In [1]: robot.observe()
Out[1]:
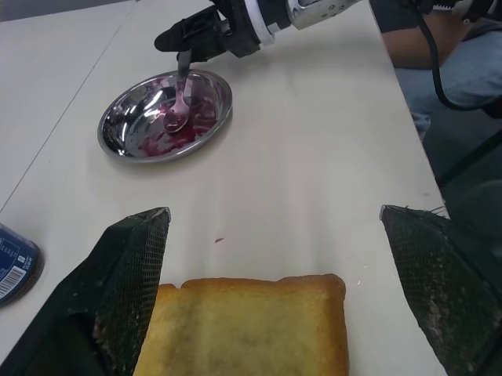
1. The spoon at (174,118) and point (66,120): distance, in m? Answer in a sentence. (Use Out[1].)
The distance separating the spoon at (174,118) and point (66,120) is roughly 0.156 m.
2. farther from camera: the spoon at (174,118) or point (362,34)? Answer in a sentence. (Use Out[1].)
Between the spoon at (174,118) and point (362,34), the object deeper in the scene is point (362,34).
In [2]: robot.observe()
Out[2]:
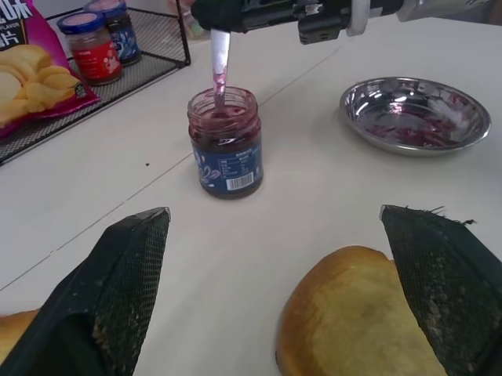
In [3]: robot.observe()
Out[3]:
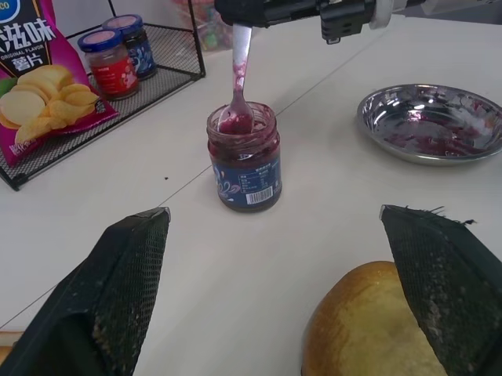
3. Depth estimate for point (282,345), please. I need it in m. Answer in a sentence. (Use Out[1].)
Measured from the camera, point (282,345) is 0.171 m away.
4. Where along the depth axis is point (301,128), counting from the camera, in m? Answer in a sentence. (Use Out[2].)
In camera coordinates, point (301,128) has a depth of 0.348 m.
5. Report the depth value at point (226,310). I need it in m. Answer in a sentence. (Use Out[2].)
Looking through the camera, point (226,310) is about 0.206 m away.
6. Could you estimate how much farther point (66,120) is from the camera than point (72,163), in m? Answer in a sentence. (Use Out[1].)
Point (66,120) is more remote from the camera than point (72,163) by 0.054 m.
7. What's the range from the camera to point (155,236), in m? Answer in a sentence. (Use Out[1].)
Point (155,236) sits 0.089 m from the camera.
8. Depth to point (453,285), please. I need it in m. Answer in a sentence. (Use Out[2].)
The camera sees point (453,285) at a depth of 0.067 m.
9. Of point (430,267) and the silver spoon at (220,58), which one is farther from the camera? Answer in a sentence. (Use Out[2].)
Between the silver spoon at (220,58) and point (430,267), the one lying at greater depth is the silver spoon at (220,58).
